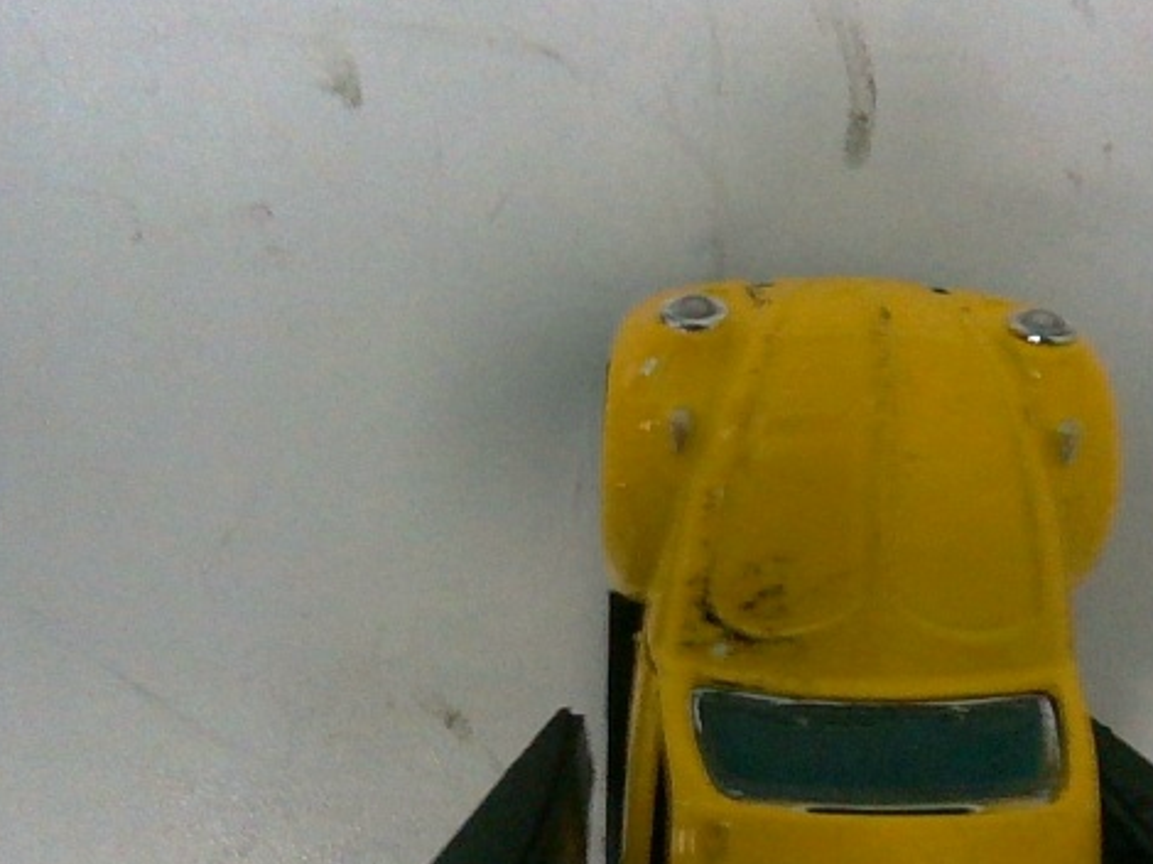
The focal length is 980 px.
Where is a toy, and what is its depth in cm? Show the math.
Location: (862, 474)
Opposite edges: (634, 679), (1078, 679)
Size in pixels = 1078 - 634 = 444 px
Physical size: about 3.6 cm
Distance from the camera = focal length * physical size / size in pixels = 980 * 3.6 / 444 = 7.9 cm
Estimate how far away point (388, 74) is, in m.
0.102
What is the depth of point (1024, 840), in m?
0.073
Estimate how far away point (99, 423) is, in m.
0.105
